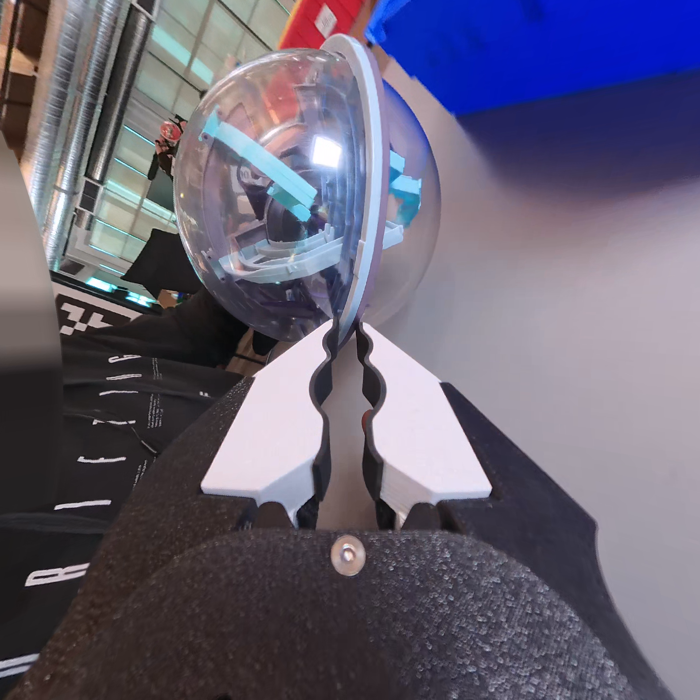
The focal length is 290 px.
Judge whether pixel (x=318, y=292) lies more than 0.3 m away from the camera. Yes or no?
no
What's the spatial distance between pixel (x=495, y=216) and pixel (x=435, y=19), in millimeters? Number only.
127
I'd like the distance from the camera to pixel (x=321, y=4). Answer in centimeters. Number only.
60.2
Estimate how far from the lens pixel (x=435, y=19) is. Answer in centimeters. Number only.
18.7
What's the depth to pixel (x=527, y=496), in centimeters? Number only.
6.3
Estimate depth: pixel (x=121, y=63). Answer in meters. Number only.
4.813
